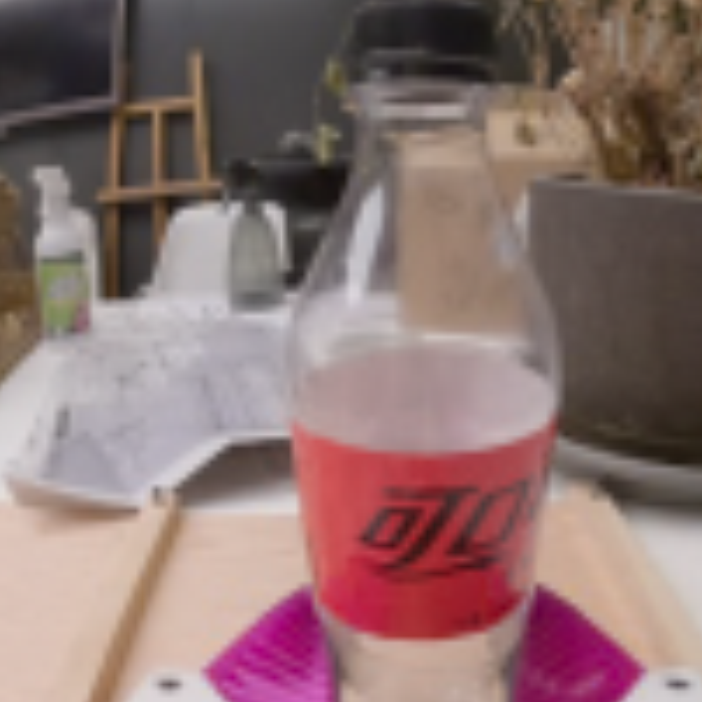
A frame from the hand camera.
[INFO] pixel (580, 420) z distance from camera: 400 millimetres.
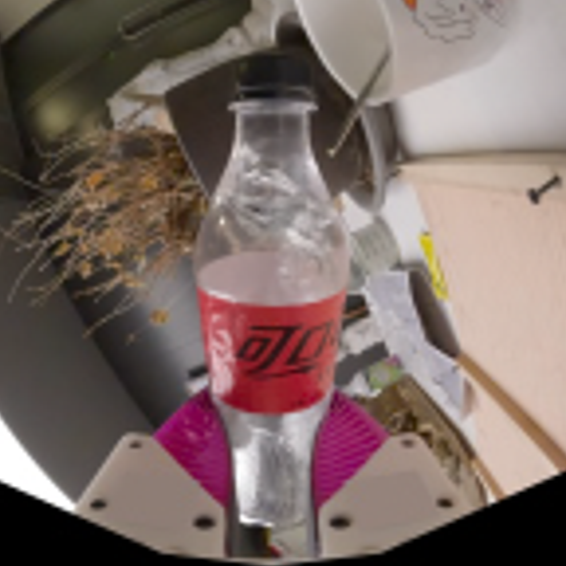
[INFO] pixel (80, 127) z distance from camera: 2400 millimetres.
